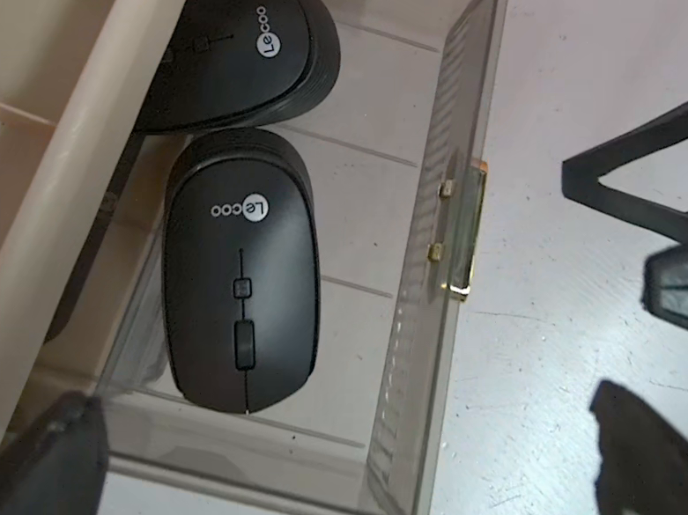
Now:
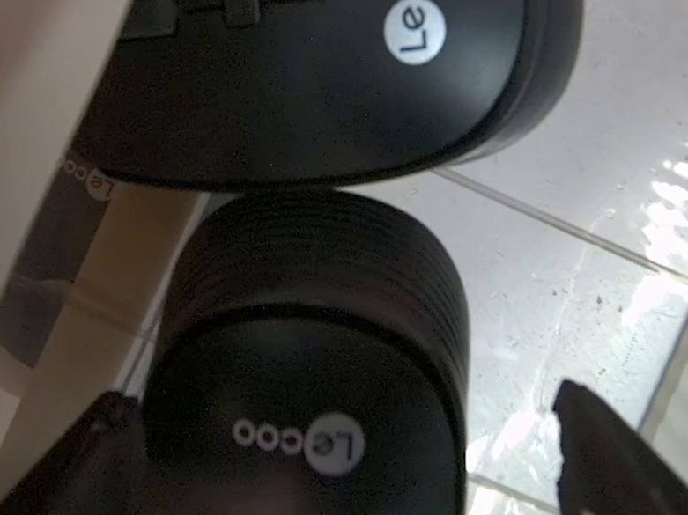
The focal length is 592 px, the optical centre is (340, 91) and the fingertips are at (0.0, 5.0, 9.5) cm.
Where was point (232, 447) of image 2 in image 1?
[211, 219]
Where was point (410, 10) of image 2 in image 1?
[266, 37]
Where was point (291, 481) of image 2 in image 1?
[239, 228]
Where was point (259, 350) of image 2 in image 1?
[216, 175]
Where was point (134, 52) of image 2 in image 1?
[161, 71]
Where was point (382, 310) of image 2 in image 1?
[268, 158]
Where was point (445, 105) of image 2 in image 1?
[283, 72]
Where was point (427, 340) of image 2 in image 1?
[289, 168]
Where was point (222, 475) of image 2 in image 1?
[207, 233]
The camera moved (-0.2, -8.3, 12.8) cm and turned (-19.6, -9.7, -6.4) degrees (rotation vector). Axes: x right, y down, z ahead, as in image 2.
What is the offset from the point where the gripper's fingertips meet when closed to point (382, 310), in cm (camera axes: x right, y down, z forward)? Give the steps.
In image 1: (268, 158)
Lens distortion: small
Corrected for the turn = (268, 158) rotated by (19.6, 9.7, 6.4) degrees = (373, -50)
Disparity in y = -50 − 310 = -360 px
Pixels from centre = -50 − 91 = -141 px
Depth = (focal length × move down − pixels from centre × move ahead) / disparity = (592 × (-8.3) − (-141) × 12.8) / (-360) = (-4913.6 − (-1804.8)) / (-360) = -3108.8 / (-360) = 8.6 cm
Right of the camera ≈ 0.6 cm
Down from the camera ≈ 3.0 cm
Offset = (right, down, depth) − fingertips = (0.6, 3.0, 8.6) − (0.0, 5.0, 9.5) = (0.6, -2.0, -0.9) cm
Would closing now pinch that exact spot? no
